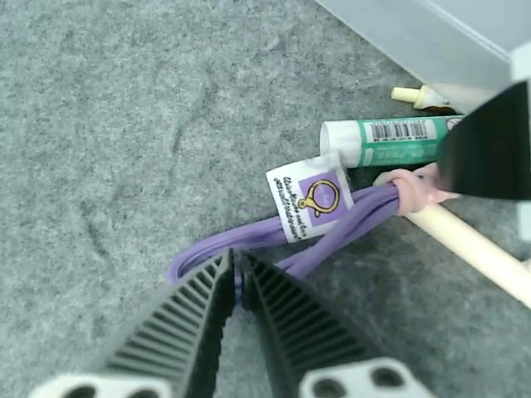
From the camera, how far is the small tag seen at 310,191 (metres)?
Around 0.15 metres.
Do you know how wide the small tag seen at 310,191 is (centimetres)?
Around 3 centimetres.
